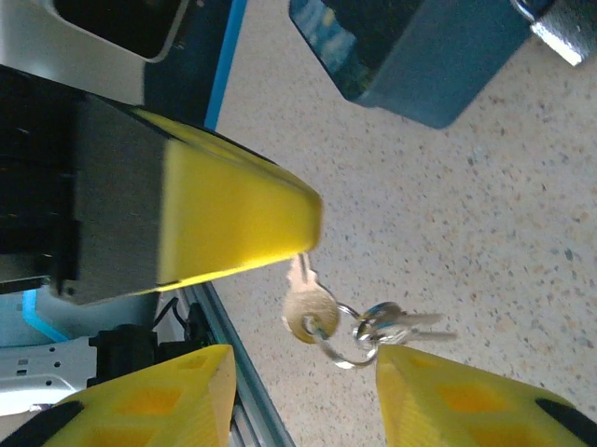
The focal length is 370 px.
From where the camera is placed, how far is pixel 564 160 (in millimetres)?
171

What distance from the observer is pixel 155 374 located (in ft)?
0.242

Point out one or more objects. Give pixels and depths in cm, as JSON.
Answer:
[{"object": "key", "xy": [308, 312], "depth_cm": 9.6}, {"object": "box", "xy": [410, 56], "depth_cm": 17.2}, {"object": "tabletop", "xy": [485, 214], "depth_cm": 20.1}, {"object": "padlock", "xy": [562, 31], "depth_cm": 15.8}]

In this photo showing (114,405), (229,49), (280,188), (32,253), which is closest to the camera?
(114,405)

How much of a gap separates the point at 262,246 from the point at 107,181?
44 millimetres

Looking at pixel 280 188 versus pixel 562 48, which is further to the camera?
pixel 562 48

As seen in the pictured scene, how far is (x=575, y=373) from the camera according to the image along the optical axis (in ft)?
0.522

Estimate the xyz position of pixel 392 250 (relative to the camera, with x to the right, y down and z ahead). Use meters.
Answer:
(0.064, 0.016, 0.255)

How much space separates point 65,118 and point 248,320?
13.81 inches

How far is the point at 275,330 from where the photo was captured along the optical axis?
376mm

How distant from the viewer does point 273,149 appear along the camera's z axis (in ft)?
1.370

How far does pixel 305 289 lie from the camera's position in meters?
0.097

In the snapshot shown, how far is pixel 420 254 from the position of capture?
0.235 m

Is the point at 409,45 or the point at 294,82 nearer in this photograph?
the point at 409,45

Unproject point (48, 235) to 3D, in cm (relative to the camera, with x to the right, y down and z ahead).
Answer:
(-7.8, 0.2, 11.2)

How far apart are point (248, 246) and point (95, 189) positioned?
0.046 metres

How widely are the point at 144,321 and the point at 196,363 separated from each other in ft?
2.675

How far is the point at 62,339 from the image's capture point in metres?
0.723
